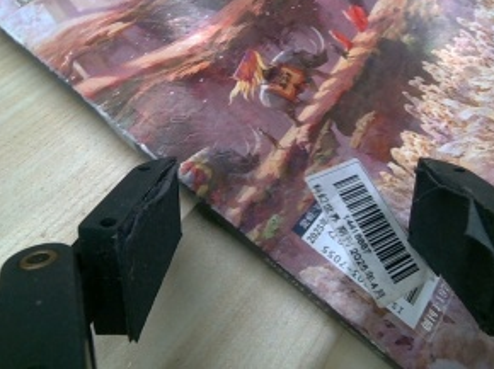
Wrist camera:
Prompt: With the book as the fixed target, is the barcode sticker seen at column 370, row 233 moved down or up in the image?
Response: up

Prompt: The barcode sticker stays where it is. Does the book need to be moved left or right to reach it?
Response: right

